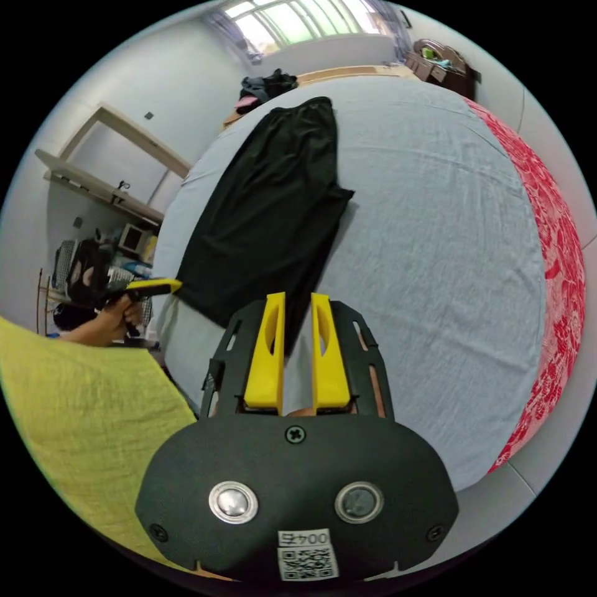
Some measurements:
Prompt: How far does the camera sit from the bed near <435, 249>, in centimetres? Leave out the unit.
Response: 21.3

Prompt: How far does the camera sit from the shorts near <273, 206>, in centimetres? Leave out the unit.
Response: 33.4

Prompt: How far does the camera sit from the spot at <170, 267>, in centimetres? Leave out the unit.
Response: 47.8

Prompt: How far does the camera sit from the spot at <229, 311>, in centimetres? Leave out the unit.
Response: 33.2

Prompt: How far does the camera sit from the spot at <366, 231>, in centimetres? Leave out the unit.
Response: 25.9

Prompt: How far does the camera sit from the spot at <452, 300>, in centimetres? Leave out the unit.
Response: 19.4

